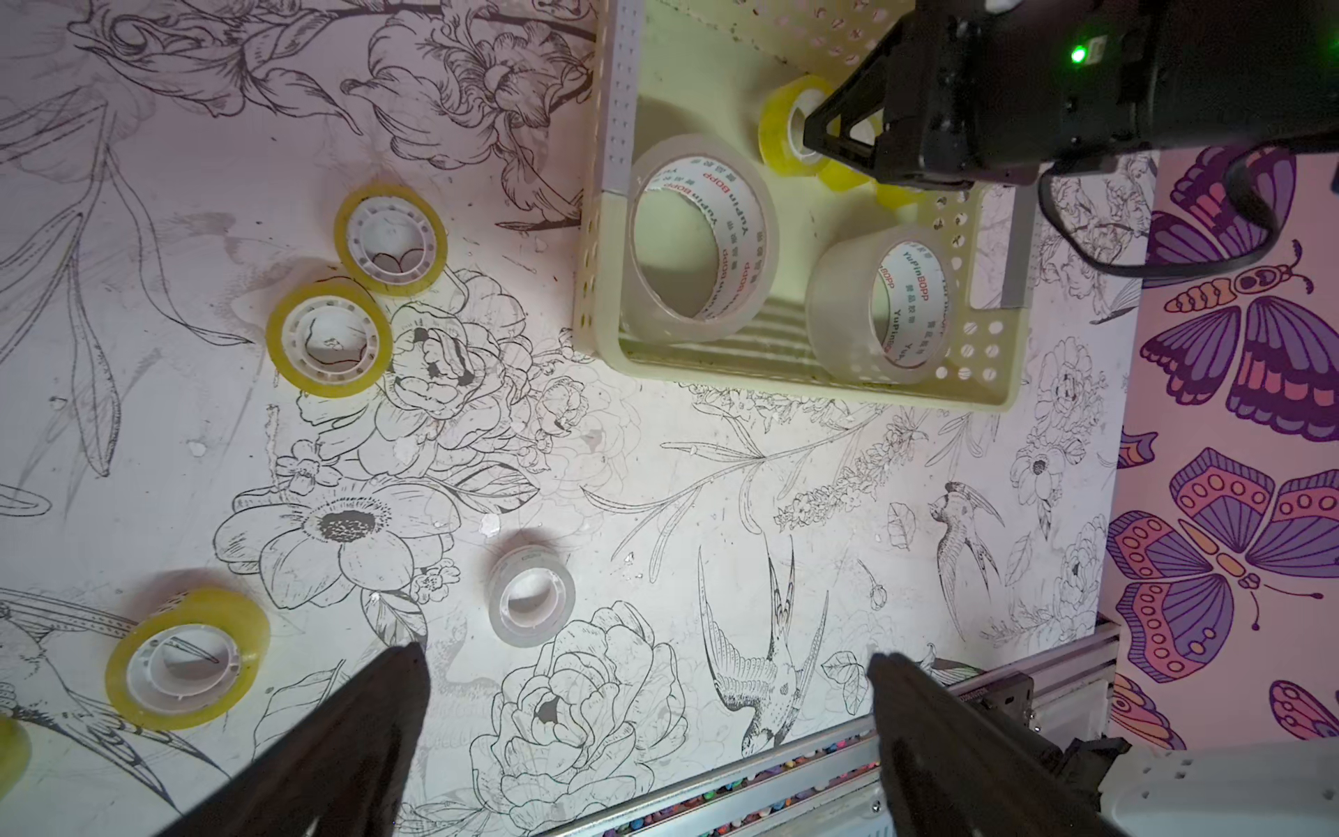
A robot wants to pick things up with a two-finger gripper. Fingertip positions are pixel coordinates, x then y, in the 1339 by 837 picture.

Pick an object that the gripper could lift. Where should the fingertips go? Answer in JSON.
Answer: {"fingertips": [[110, 610], [281, 683]]}

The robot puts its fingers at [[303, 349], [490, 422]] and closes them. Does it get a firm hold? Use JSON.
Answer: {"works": false, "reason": "finger_hits_object"}

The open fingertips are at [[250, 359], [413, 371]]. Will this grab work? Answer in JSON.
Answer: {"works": true}

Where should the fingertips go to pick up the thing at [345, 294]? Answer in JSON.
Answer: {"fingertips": [[273, 246], [390, 430]]}

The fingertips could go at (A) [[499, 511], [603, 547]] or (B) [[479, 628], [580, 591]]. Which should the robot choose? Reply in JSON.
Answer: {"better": "B", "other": "misses"}

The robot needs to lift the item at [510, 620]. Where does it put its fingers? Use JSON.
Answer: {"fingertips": [[468, 624], [583, 560]]}

